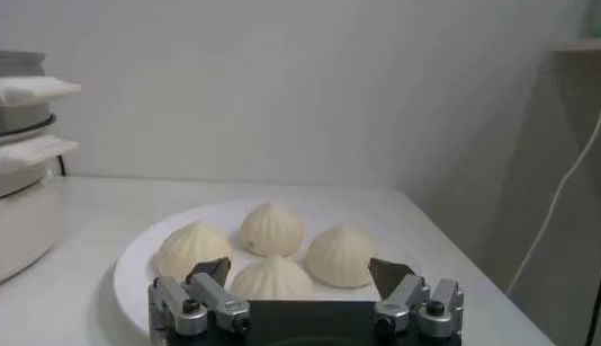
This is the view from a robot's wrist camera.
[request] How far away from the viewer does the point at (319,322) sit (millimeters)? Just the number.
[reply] 149
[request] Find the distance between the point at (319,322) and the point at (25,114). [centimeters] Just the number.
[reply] 35.6
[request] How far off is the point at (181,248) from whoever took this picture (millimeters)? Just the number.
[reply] 362
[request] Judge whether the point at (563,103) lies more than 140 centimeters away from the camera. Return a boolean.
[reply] false
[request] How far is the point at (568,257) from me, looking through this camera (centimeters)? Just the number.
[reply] 81.6
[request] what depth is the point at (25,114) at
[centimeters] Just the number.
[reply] 34.3
